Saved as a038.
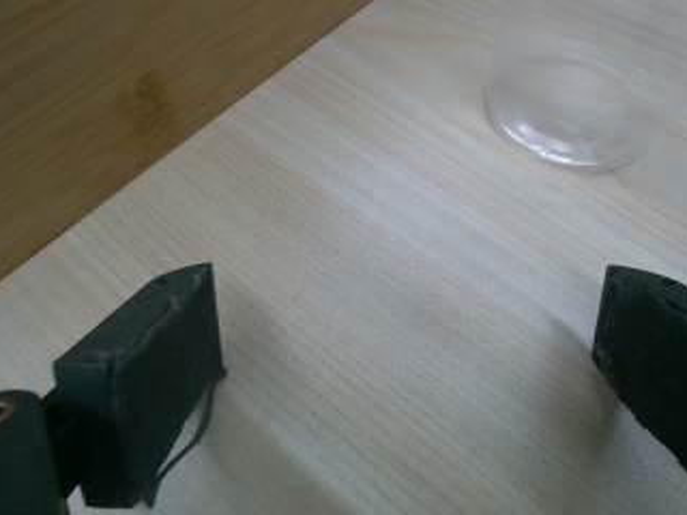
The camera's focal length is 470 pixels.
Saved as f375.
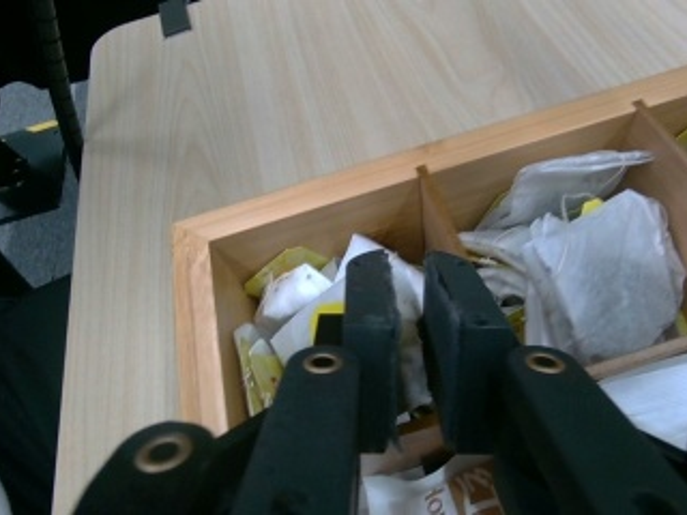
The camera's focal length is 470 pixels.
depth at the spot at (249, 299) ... 16 cm
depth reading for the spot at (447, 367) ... 8 cm
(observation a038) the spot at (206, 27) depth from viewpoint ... 12 cm
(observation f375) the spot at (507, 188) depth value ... 15 cm
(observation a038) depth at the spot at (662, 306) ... 7 cm
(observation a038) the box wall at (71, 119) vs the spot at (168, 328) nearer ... the spot at (168, 328)
